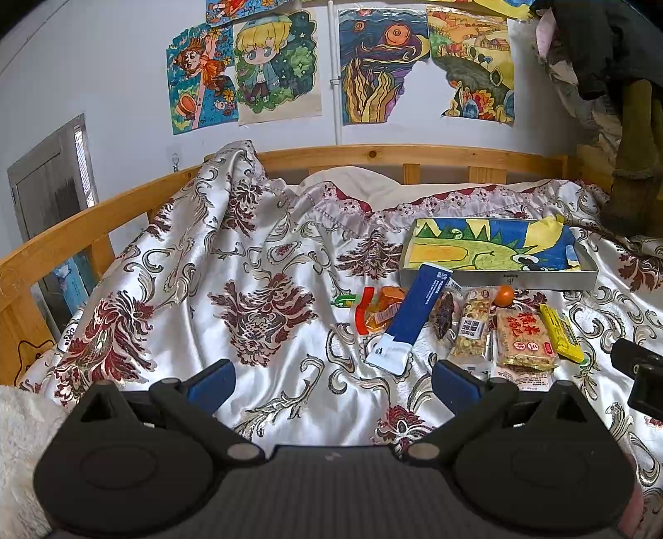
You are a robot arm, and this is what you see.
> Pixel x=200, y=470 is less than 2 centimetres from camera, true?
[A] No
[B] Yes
[A] No
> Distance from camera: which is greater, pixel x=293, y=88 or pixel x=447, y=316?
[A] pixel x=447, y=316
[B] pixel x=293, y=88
[B] pixel x=293, y=88
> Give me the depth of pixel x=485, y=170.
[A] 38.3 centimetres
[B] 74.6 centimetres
[B] 74.6 centimetres
